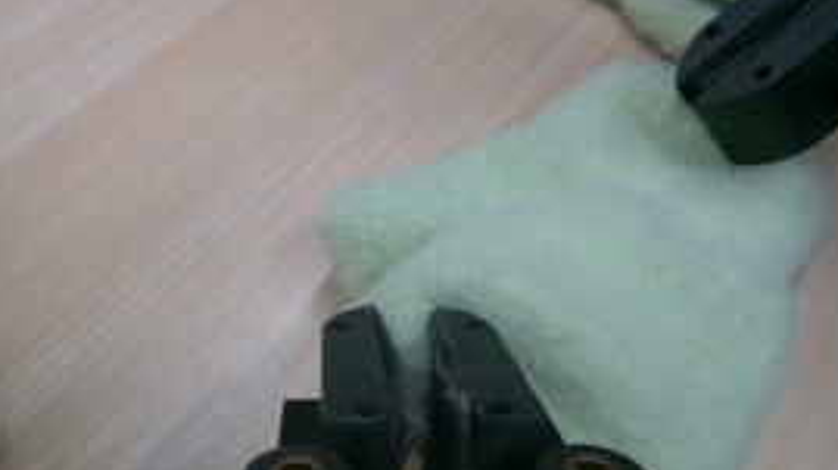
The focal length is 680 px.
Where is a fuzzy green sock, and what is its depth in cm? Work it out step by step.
Position in the image: (590, 231)
Opposite edges: (428, 165), (789, 349)
Span in the image = √((789 − 428)² + (349 − 165)²) = 405 px
Real span ≈ 6.7 cm
Depth = focal length × real span ÷ span in the image = 680 × 6.7 ÷ 405 = 11.2 cm
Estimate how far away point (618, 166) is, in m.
0.135
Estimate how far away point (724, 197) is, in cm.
12.7
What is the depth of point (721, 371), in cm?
9.4
